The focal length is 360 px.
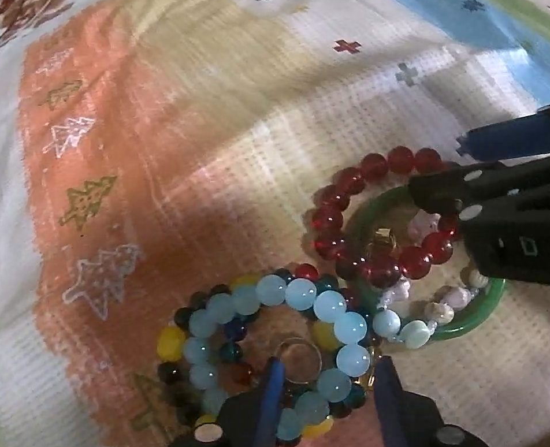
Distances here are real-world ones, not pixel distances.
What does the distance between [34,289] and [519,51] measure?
35.8 centimetres

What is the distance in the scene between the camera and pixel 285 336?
13.8 centimetres

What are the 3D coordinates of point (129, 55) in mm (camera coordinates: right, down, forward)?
(-125, -143, 257)

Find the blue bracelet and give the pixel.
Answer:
(275, 298)

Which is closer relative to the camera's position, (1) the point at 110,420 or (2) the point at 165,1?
(1) the point at 110,420

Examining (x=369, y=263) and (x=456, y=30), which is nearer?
(x=369, y=263)

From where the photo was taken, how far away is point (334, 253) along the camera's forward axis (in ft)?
0.477

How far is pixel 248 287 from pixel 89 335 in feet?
0.262

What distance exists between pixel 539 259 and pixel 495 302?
8.3cm

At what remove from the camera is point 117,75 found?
244mm

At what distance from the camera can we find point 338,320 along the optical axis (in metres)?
0.120

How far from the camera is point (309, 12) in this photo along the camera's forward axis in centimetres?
24.7

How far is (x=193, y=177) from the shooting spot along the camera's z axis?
162 millimetres

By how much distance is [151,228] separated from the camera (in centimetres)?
15.2

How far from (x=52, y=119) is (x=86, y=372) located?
19.8cm

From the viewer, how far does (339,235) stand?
14.9 cm

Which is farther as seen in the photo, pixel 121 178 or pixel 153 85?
pixel 153 85

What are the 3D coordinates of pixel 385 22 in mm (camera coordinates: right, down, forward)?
(76, -159, 233)
